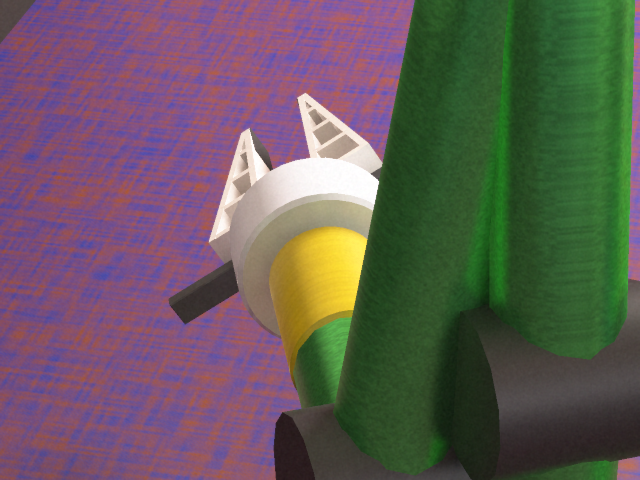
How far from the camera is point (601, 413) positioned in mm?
658

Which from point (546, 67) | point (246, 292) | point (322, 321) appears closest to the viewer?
point (546, 67)

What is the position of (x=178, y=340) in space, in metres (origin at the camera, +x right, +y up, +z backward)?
(-0.066, -0.047, -1.026)

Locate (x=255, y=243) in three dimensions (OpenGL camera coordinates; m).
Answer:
(-0.024, -0.001, -0.828)

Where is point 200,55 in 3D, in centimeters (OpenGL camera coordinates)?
(-7.0, 10.8, -129.0)

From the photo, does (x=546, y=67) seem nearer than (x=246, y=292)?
Yes

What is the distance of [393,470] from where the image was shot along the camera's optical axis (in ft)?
2.270

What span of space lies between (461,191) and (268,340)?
15.36 inches

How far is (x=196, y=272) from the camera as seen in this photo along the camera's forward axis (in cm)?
107.8

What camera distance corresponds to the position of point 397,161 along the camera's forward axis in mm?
652

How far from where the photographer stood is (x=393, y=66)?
4.194 feet

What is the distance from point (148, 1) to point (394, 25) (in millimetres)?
154

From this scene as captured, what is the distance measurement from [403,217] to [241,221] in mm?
196

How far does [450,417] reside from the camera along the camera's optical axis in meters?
0.688

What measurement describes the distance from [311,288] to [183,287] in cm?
28.2

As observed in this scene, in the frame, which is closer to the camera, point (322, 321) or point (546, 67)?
point (546, 67)

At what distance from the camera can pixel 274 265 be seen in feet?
2.713

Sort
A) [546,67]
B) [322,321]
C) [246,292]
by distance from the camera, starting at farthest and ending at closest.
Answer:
[246,292]
[322,321]
[546,67]

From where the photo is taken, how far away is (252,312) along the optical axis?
843mm

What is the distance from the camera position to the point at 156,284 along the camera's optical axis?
1.069 m

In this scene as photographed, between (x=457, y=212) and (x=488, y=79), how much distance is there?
0.142 ft

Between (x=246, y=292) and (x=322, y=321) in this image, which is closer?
(x=322, y=321)

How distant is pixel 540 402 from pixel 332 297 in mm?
146
